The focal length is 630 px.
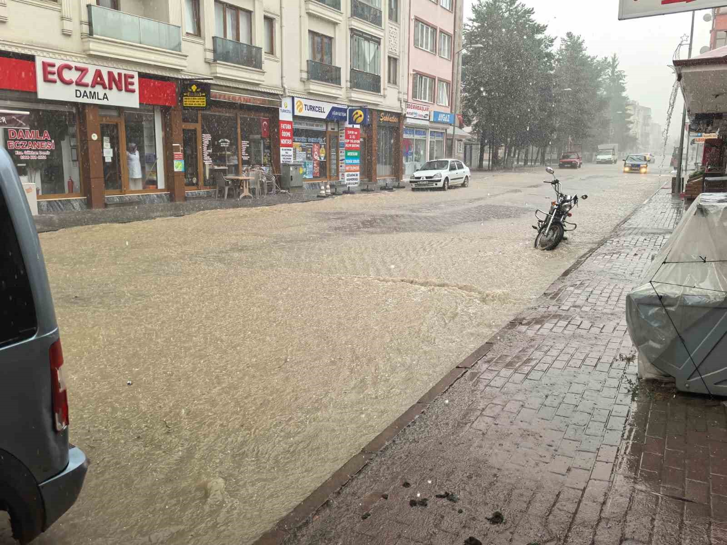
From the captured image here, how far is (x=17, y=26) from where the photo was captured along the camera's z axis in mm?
16984

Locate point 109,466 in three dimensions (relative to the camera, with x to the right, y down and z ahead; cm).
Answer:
(-164, 126, 405)

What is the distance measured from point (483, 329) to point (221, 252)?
6.24 m

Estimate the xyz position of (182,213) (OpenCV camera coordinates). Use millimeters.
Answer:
(-5405, -1757, 18672)

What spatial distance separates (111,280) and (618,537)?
803 cm

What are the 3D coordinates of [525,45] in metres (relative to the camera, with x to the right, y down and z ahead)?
(14.54, -20.47, 56.31)

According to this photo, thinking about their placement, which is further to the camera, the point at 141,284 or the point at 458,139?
the point at 458,139

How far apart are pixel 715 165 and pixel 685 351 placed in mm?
18711

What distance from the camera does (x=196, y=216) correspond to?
58.9 feet

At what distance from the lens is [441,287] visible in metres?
9.06

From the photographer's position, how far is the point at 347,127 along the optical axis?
32250 millimetres

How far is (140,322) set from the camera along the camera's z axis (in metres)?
7.15

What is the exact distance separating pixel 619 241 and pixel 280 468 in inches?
444

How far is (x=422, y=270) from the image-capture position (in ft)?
33.7

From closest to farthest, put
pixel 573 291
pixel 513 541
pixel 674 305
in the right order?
pixel 513 541 < pixel 674 305 < pixel 573 291

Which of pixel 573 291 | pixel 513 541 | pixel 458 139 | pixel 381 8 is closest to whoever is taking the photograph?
pixel 513 541

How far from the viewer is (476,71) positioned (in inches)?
2144

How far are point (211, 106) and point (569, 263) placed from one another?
57.2 ft

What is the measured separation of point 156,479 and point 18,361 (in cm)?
164

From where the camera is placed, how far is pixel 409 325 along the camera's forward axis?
720 centimetres

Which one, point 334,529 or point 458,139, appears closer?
point 334,529

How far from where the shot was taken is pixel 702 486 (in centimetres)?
356

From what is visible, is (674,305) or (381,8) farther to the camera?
(381,8)
